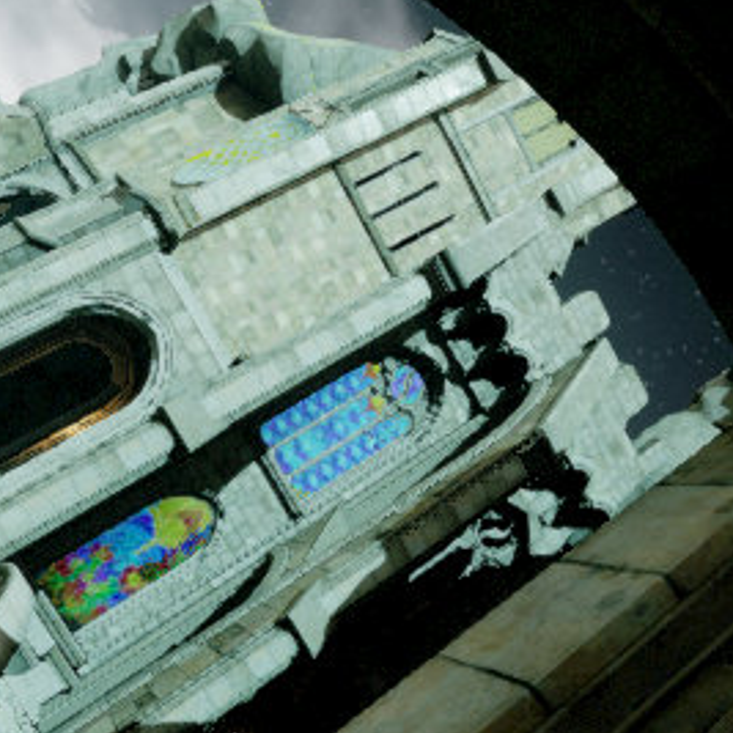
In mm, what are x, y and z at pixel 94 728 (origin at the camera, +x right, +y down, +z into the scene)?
(-4813, 6480, 15119)

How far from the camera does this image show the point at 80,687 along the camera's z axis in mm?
19010

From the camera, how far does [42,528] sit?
14083mm

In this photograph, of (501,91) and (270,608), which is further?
(501,91)

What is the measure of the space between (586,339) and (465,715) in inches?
910

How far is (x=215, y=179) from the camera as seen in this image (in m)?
21.8

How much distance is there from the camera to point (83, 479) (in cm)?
1429

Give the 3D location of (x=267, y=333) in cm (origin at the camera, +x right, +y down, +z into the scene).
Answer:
(-246, -71, 2228)

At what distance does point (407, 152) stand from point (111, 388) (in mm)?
10950

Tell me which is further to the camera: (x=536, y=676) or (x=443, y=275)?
(x=443, y=275)

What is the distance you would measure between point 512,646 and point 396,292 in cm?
1529

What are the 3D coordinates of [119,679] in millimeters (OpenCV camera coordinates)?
(-5529, 7089, 19210)

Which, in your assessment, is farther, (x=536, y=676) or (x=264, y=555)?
(x=264, y=555)

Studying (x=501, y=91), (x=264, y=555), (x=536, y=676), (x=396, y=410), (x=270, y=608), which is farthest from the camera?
(x=501, y=91)

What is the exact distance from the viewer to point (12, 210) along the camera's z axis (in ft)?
106

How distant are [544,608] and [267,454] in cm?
1954

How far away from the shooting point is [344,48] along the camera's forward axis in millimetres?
29815

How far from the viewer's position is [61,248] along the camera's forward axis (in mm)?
20280

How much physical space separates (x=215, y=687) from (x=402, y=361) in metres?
11.3

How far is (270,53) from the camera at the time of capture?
28410 millimetres

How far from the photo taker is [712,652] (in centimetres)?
204

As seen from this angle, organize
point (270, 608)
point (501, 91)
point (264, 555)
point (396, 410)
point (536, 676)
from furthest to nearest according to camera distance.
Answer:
point (501, 91) → point (396, 410) → point (264, 555) → point (270, 608) → point (536, 676)

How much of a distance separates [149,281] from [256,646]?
9566 mm
